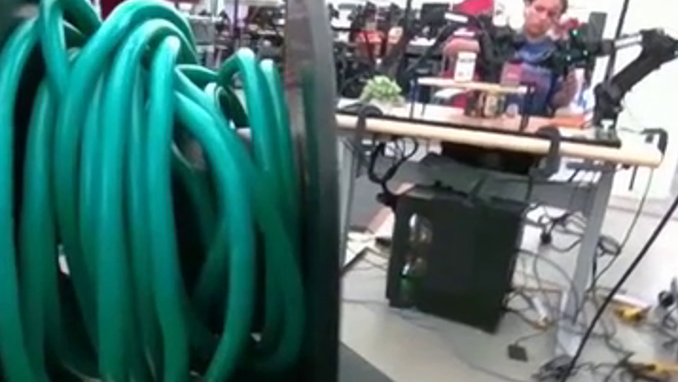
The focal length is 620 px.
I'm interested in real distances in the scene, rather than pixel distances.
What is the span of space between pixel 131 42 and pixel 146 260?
32 millimetres

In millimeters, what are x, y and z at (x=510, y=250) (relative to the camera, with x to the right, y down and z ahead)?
(630, 231, 2433)

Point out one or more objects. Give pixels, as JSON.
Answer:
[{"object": "person", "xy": [538, 33]}, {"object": "dark spool", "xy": [315, 222]}]

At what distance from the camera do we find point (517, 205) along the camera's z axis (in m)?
2.412

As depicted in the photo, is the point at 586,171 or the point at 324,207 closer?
the point at 324,207

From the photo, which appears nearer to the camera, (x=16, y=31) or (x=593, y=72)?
(x=16, y=31)

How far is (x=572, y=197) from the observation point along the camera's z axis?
8.197 feet

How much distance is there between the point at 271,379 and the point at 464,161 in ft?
8.292

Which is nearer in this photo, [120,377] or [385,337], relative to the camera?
[120,377]

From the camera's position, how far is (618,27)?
2.902 meters

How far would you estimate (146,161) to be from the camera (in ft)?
0.268

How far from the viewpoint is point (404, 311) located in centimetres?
256.3

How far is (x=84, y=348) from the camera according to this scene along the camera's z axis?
0.086m

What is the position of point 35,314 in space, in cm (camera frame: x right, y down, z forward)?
(-4.3, 1.7, 8.0)

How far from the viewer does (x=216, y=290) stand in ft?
0.286

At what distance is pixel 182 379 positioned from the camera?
0.085 m

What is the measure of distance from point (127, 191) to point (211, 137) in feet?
0.046

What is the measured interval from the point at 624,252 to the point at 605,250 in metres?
0.419
